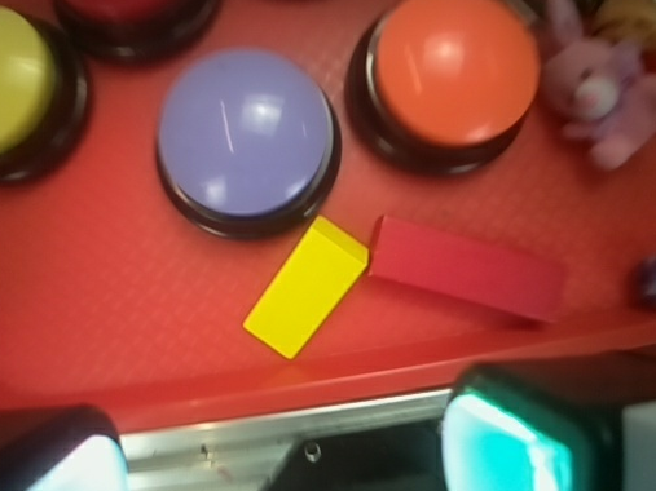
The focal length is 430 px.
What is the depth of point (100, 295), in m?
0.206
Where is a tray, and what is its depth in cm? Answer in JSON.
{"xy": [66, 288], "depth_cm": 20.6}
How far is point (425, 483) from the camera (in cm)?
17.8
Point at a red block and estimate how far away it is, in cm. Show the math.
Position in the image: (500, 278)
Edge pixels: (372, 244), (560, 294)
Apparent span = √((560 - 372)² + (294 - 244)²) = 195 px
Real span ≈ 9.0 cm
Distance = focal length × real span / apparent span = 430 × 9.0 / 195 = 19.8 cm
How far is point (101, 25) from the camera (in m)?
0.188
